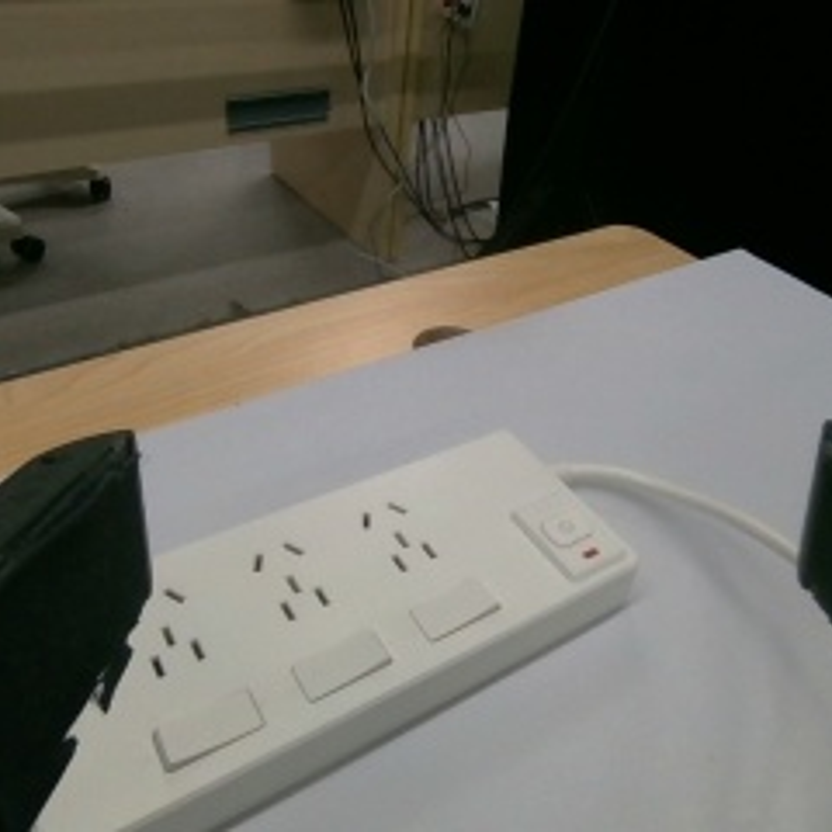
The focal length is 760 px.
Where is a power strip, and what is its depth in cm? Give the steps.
Location: (351, 608)
Opposite edges: (244, 524), (365, 747)
Span in the image = √((365 − 244)² + (747 − 524)²) = 254 px
Actual span ≈ 8.8 cm
Distance from the camera = focal length × actual span / span in the image = 760 × 8.8 / 254 = 26.3 cm
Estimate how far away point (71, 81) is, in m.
1.21
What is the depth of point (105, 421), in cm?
38.2
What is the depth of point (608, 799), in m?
0.24
